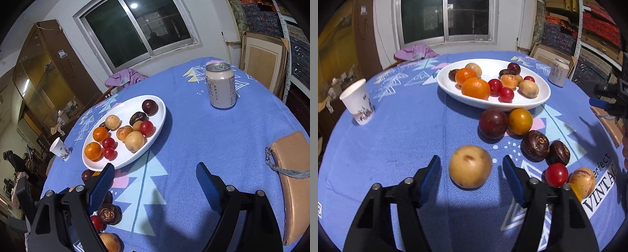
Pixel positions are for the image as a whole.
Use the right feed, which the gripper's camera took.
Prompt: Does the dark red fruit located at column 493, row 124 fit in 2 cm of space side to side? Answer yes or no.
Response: no

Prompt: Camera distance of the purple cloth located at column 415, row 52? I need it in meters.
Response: approx. 0.802 m

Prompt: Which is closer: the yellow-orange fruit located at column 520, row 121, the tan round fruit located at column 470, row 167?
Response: the tan round fruit

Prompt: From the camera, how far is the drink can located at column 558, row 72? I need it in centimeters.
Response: approx. 27.7 cm

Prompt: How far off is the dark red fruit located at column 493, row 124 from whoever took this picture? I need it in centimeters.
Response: approx. 14.3 cm

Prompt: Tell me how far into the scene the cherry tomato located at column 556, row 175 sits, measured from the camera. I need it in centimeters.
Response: approx. 9.9 cm

